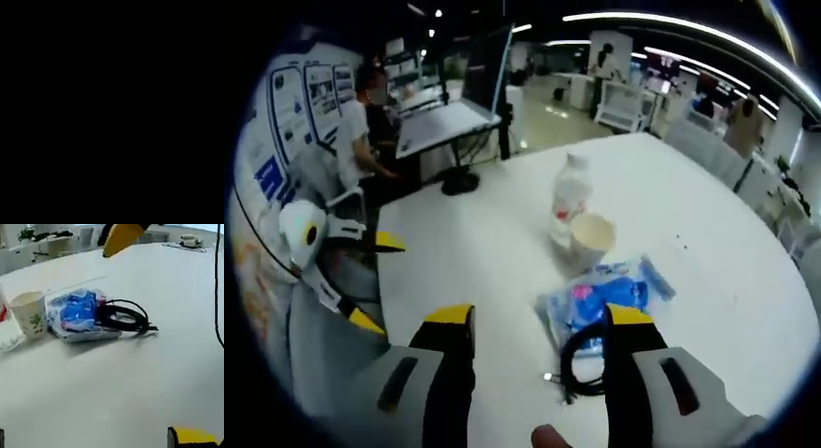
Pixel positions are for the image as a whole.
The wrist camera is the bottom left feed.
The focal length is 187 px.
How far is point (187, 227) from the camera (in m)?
1.889
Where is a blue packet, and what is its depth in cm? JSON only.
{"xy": [76, 311], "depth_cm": 38.8}
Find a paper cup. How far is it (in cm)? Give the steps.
Pixel: (30, 314)
Endpoints: (17, 320), (44, 311)
Apparent size = √((44 − 17)² + (320 − 311)²) = 28 px
True size ≈ 5.4 cm
Depth = focal length × true size ÷ apparent size = 187 × 5.4 ÷ 28 = 36.1 cm
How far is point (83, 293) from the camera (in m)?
0.431
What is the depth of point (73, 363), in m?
0.299
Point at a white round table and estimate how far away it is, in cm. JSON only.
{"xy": [89, 395], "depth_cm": 24.5}
